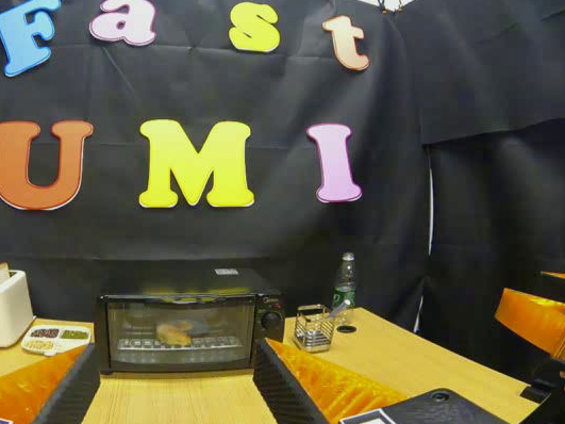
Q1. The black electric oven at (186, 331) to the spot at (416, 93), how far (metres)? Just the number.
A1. 1.243

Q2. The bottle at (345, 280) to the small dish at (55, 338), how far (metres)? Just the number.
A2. 0.710

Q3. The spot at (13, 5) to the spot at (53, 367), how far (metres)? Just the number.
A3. 1.294

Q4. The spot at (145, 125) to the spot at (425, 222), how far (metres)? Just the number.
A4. 1.043

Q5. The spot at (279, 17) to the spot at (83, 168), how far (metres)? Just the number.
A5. 0.917

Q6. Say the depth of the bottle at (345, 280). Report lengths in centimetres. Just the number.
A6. 85.5

